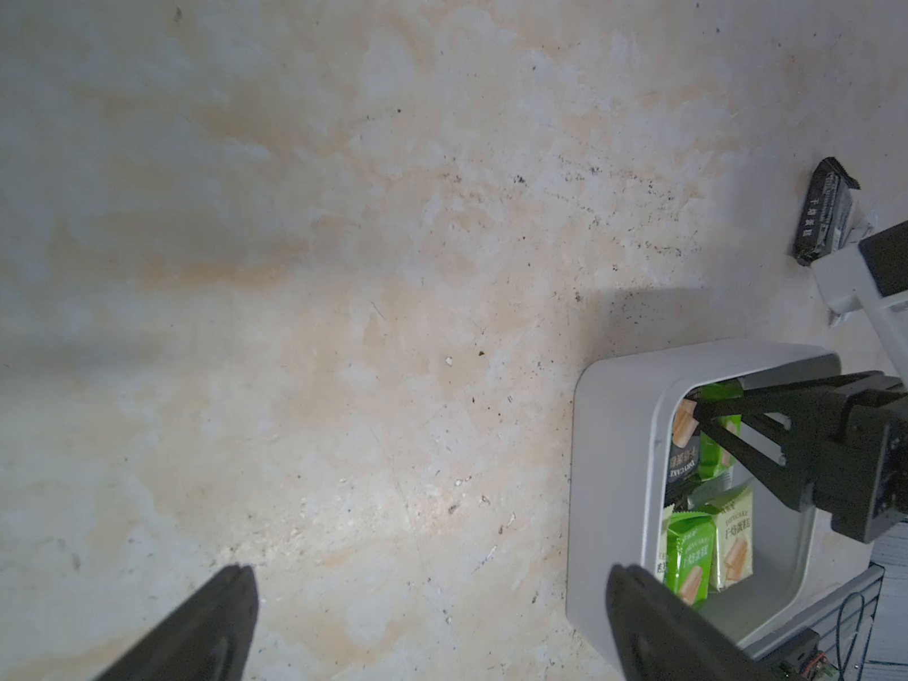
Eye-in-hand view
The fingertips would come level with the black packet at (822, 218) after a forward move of 24.9 centimetres.
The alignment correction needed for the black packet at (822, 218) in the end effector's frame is 32.3 centimetres to the right and 3.9 centimetres up.
